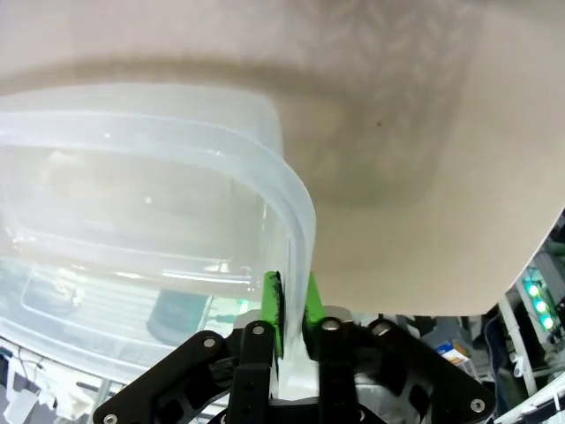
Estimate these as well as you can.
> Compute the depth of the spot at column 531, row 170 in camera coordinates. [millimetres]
181 mm.
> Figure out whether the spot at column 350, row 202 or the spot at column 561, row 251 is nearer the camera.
The spot at column 350, row 202.
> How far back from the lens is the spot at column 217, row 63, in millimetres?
159 mm.
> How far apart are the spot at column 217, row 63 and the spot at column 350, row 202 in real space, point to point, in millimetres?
121 mm.
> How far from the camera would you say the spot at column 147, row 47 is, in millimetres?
153 mm.
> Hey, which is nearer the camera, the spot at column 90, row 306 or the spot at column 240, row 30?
The spot at column 240, row 30.
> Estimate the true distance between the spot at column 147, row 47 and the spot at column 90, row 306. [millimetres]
215 mm.
